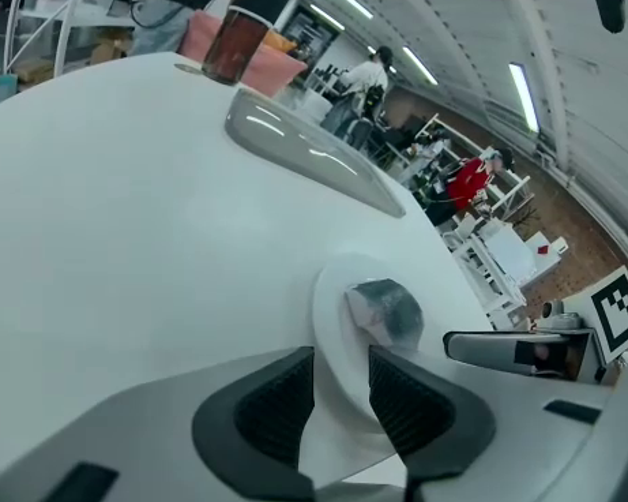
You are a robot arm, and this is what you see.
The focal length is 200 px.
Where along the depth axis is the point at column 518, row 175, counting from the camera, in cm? about 247.2 centimeters
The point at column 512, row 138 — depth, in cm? about 250.1 centimeters
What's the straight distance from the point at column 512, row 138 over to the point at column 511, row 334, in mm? about 4792 millimeters
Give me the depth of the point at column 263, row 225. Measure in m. about 0.171 meters
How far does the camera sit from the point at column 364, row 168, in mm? about 465 millimeters
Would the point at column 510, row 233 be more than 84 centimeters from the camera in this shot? yes
